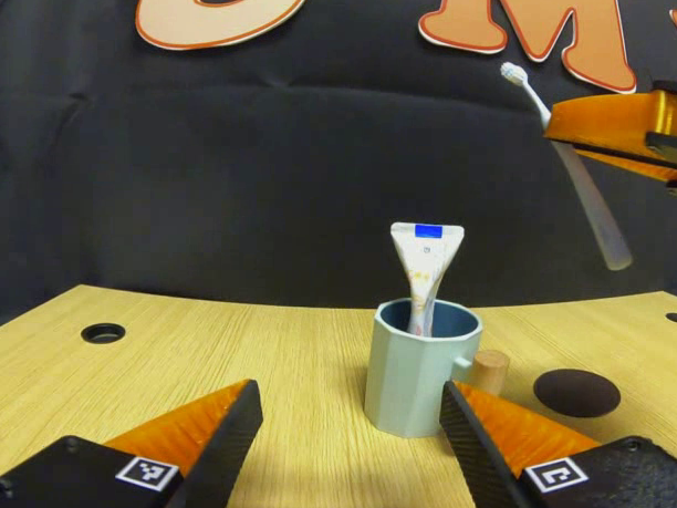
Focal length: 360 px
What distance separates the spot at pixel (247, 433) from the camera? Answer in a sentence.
The camera's distance to the spot at pixel (247, 433) comes out to 12.1 cm.
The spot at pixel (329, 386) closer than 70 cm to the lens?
Yep.
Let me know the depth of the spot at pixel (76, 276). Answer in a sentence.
The depth at the spot at pixel (76, 276) is 49.5 cm.
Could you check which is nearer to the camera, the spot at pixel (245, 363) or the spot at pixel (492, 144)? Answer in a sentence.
Of the spot at pixel (245, 363) and the spot at pixel (492, 144), the shallower in depth is the spot at pixel (245, 363).
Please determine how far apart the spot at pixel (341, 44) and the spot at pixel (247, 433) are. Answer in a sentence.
The distance separating the spot at pixel (341, 44) and the spot at pixel (247, 433) is roughly 45.3 cm.
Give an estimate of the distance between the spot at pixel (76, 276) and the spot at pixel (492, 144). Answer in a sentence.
The spot at pixel (76, 276) and the spot at pixel (492, 144) sit about 70.5 cm from each other.
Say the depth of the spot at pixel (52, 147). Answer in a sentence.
The spot at pixel (52, 147) is at a depth of 40.8 cm.
